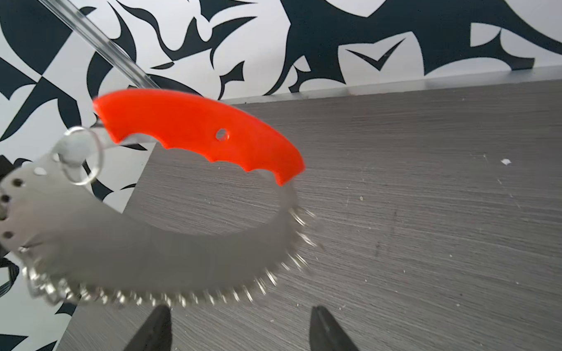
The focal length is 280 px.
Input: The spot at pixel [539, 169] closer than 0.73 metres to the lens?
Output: Yep
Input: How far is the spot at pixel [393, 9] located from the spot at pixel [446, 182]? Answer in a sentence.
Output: The segment joining the spot at pixel [393, 9] and the spot at pixel [446, 182] has a length of 0.225 metres.
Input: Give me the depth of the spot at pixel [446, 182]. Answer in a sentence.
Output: From where the picture was taken, the spot at pixel [446, 182] is about 0.378 metres away.
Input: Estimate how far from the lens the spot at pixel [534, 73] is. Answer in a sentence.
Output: The distance from the camera to the spot at pixel [534, 73] is 0.404 metres.
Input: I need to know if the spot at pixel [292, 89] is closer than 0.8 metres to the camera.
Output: Yep
